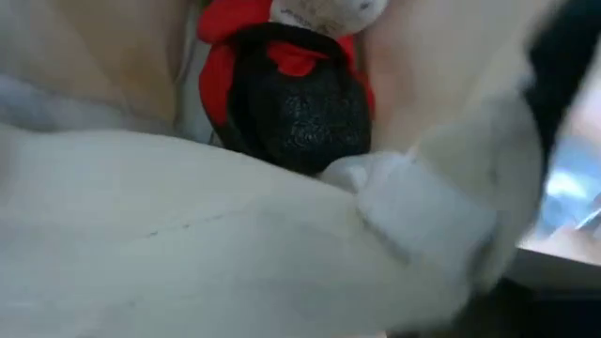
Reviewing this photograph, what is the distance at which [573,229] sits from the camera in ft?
0.53

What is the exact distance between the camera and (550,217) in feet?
0.53

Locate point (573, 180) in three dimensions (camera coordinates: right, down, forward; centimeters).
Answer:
(14.3, 0.5, 15.9)

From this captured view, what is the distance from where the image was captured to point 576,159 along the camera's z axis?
15.9 centimetres

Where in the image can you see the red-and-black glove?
[282,89]

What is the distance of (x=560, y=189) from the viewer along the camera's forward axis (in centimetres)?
15.9

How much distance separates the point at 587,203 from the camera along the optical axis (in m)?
0.16

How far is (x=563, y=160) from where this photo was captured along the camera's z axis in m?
0.16

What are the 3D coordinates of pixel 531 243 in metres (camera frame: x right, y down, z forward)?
(0.125, 0.039, 0.163)

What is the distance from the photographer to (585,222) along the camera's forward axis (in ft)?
0.53

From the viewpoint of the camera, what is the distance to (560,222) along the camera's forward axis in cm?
16.0
